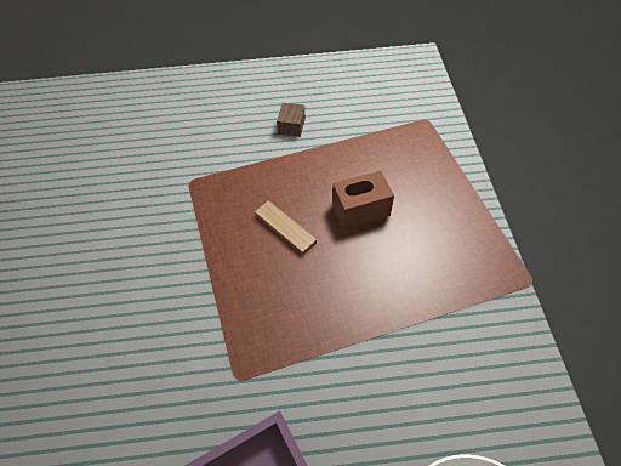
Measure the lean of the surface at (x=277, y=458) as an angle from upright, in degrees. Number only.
90
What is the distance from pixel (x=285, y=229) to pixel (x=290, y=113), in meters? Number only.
0.179
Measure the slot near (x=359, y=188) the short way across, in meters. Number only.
0.017
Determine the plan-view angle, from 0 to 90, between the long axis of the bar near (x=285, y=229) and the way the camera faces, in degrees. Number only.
44
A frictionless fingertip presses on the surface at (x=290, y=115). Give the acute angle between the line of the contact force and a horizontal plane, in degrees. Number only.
89
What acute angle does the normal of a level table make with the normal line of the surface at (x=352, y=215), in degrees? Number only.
90
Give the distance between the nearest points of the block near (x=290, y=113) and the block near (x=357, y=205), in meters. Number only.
0.122
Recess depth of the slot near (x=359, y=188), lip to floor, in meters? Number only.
0.022
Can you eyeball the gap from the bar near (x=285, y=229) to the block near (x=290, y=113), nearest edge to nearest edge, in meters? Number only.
0.120
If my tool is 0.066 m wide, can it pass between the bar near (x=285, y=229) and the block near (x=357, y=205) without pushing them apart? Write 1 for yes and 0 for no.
0
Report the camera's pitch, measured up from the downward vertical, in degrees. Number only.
33
